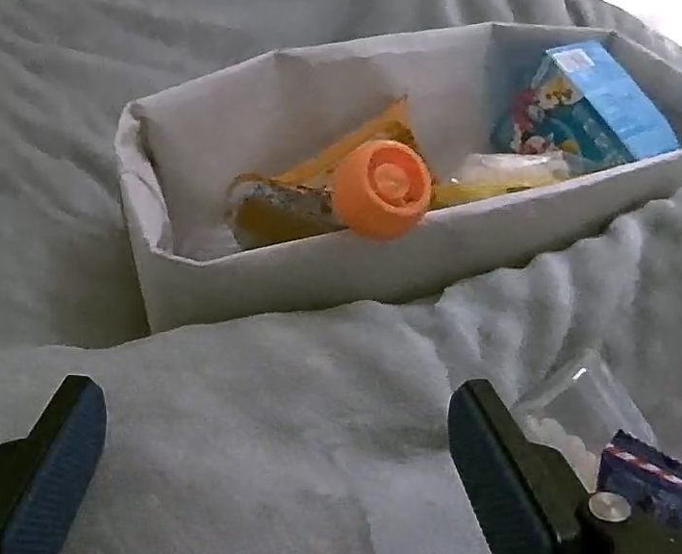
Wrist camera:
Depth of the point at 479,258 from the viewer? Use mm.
210 millimetres
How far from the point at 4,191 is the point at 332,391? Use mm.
170 millimetres
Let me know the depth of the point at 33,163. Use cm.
23.7 centimetres
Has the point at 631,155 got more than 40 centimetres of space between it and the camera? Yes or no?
no
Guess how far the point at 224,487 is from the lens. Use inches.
4.9 inches
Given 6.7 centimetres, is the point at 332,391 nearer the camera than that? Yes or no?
no
